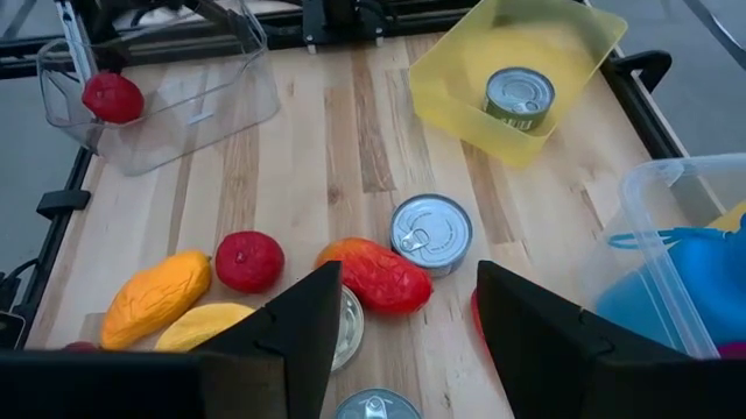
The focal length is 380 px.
Would the red apple at (248, 258) get closer to the centre if the camera's view shifted right?
no
If the aim is to nudge the red apple at (248, 258) so it ends up further from the red-orange mango at (379, 277), should the gripper contact the red apple at (248, 258) on its left or right side from the camera's perspective?
right
